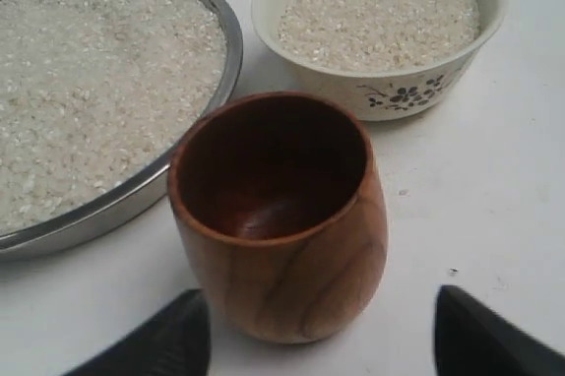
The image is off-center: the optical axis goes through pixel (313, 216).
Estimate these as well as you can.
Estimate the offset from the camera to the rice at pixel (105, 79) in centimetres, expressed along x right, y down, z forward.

(-10.9, -7.2, 25.6)

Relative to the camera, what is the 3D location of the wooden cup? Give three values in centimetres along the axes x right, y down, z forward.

(-1.6, -0.9, 20.3)

